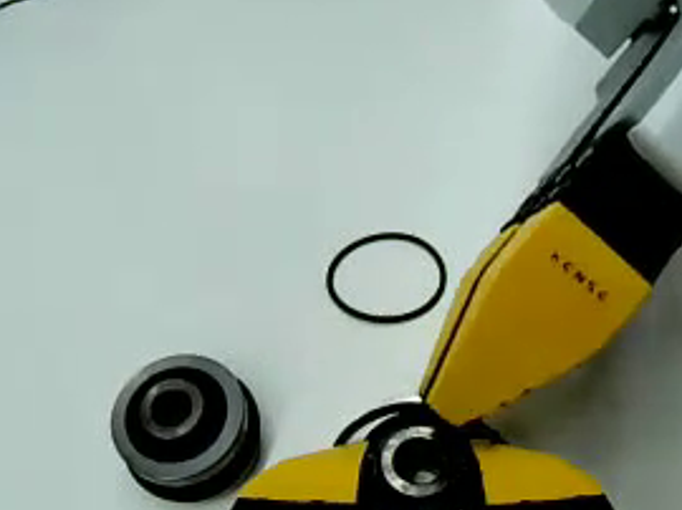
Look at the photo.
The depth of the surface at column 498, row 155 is 0.244 m.
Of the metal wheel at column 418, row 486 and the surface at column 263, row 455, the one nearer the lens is the metal wheel at column 418, row 486.
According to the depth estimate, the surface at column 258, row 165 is 0.257 m from the camera.
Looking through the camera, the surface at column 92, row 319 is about 0.194 m away.
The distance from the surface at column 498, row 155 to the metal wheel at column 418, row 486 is 0.172 m.
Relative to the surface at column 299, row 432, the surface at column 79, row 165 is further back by 0.124 m.
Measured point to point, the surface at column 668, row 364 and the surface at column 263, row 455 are 0.132 m apart.
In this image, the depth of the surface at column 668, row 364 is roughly 0.151 m.
